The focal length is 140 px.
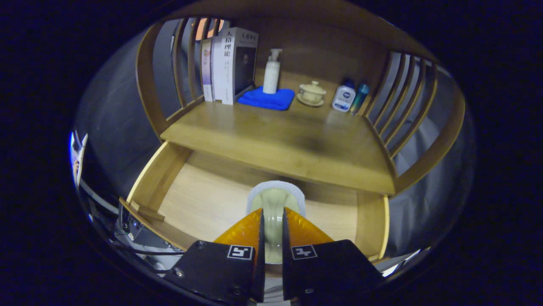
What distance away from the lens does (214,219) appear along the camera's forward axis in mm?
227

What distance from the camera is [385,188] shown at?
0.197 meters

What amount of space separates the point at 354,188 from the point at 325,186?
0.396 ft

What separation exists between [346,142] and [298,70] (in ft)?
1.002

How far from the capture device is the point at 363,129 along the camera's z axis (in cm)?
34.5

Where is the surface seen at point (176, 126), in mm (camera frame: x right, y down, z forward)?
(-237, -80, 256)

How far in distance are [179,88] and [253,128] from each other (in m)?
0.228

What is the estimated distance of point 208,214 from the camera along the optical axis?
231mm

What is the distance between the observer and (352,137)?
300 mm

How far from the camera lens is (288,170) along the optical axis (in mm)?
209

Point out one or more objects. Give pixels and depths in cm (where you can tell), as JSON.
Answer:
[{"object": "wooden drawer", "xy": [158, 174]}, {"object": "white bottle", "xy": [344, 97], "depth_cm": 35.9}, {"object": "pump bottle", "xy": [271, 72], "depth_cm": 34.1}, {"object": "blue cloth", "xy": [267, 100], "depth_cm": 33.8}, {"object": "countertop stand upright books", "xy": [231, 63], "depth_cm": 23.8}, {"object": "saucer", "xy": [305, 102], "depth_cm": 37.4}]

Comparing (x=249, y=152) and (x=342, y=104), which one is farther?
(x=342, y=104)

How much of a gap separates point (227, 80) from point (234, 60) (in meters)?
0.064

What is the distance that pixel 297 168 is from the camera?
21.3 centimetres

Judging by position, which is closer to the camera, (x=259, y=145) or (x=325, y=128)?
(x=259, y=145)

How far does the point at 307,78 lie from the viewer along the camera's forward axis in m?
0.375

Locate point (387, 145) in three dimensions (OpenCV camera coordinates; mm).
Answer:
(284, -27, 258)

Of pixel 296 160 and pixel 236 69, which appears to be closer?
pixel 296 160
